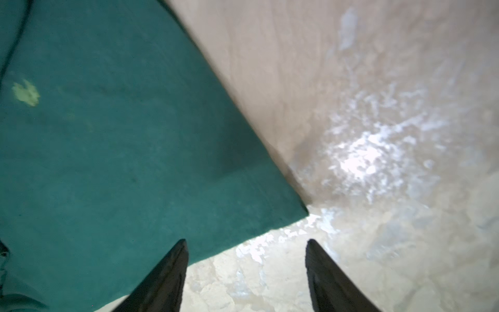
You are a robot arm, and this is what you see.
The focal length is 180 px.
Distance from the claw tips to the green cloth located at x=136, y=163 is estimated at 107 millimetres.
